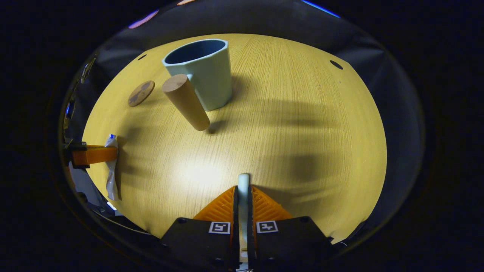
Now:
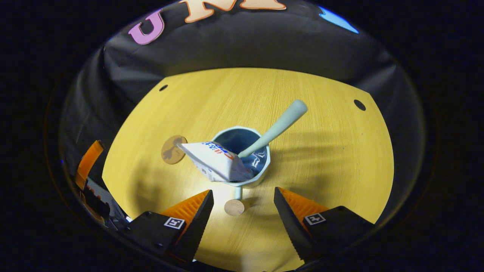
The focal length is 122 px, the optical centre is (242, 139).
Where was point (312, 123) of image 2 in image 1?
[279, 63]
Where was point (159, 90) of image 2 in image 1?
[138, 59]
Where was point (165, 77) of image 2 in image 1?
[145, 50]
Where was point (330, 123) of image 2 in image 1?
[299, 66]
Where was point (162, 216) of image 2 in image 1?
on the gripper
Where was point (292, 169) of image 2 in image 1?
[256, 94]
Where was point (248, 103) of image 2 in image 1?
hidden
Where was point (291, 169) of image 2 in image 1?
[254, 94]
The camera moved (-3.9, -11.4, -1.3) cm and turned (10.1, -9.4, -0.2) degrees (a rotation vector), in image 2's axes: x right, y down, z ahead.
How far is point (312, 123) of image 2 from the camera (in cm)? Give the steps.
Match in image 1: (279, 63)
Lens distortion: too large to triangulate
Depth ≈ 24.7 cm
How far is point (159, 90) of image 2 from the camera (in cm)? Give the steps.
Match in image 1: (138, 59)
Lens distortion: too large to triangulate
Depth ≈ 47.7 cm
